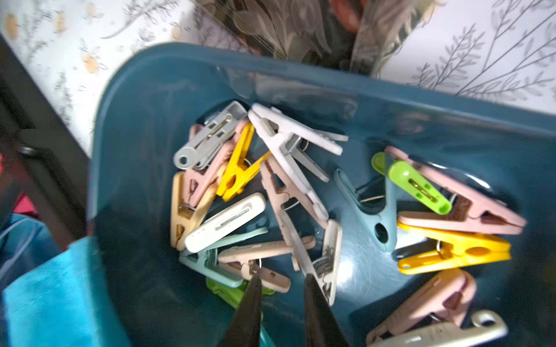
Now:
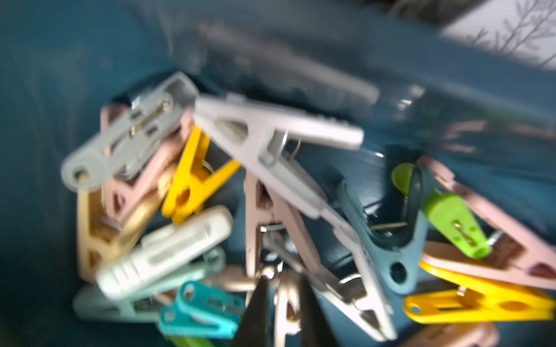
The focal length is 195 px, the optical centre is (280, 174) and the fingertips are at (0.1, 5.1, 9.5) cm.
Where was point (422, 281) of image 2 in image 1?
[412, 245]
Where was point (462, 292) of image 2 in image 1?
[439, 247]
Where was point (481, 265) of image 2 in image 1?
[445, 219]
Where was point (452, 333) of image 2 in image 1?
[438, 285]
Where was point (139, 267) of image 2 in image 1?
[208, 230]
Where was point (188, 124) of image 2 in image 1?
[239, 131]
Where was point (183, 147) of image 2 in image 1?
[234, 147]
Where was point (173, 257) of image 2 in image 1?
[227, 225]
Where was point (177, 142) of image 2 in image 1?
[231, 143]
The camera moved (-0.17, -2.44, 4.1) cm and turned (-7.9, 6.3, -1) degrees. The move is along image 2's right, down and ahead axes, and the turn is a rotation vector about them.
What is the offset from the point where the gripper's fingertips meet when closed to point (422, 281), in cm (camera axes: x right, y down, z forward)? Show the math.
Match in image 1: (412, 245)
Lens distortion: small
Corrected for the turn = (412, 245) rotated by (7.9, -6.3, 1) degrees = (378, 214)
Shift in y = 214 - 281 = -67 px
Pixels from centre = 214 - 174 = 40 px
Depth = (focal length * move down - pixels from centre * move ahead) / shift = (195 * (-2.44) - 40 * 4.1) / (-67) = (-475.8 - 164) / (-67) = -639.8 / (-67) = 9.5 cm
Right of the camera: about 7.0 cm
Down from the camera: about 4.9 cm
Offset = (right, down, depth) - fingertips = (7.0, 4.9, 9.5) - (0.1, 5.1, 9.5) = (6.9, -0.2, 0.0) cm
Is that point where the fingertips would close? no
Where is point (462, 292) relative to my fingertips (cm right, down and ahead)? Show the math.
Match in image 1: (439, 247)
Lens distortion: small
Corrected for the turn = (439, 247) rotated by (7.9, -6.3, 1) degrees = (400, 216)
Shift in y = 216 - 292 = -76 px
Pixels from centre = 216 - 174 = 42 px
Depth = (focal length * move down - pixels from centre * move ahead) / shift = (195 * (-2.44) - 42 * 4.1) / (-76) = (-475.8 - 172.2) / (-76) = -648 / (-76) = 8.5 cm
Right of the camera: about 8.0 cm
Down from the camera: about 4.8 cm
Offset = (right, down, depth) - fingertips = (8.0, 4.8, 8.5) - (0.1, 5.1, 9.5) = (7.9, -0.3, -1.0) cm
Is that point where the fingertips would close? no
